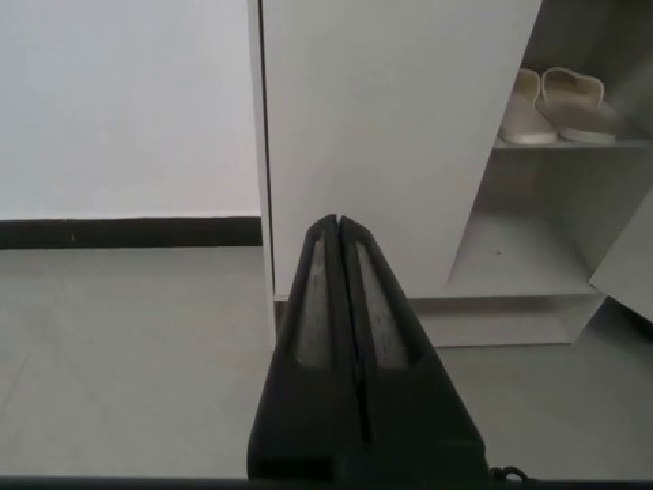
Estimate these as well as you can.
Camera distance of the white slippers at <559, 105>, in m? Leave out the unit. 0.552
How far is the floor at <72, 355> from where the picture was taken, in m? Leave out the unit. 0.630
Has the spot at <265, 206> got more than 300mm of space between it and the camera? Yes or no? yes
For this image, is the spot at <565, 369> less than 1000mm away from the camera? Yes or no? yes
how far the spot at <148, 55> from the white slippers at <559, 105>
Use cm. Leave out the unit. 52.1
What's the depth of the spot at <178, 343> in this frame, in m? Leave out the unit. 0.653
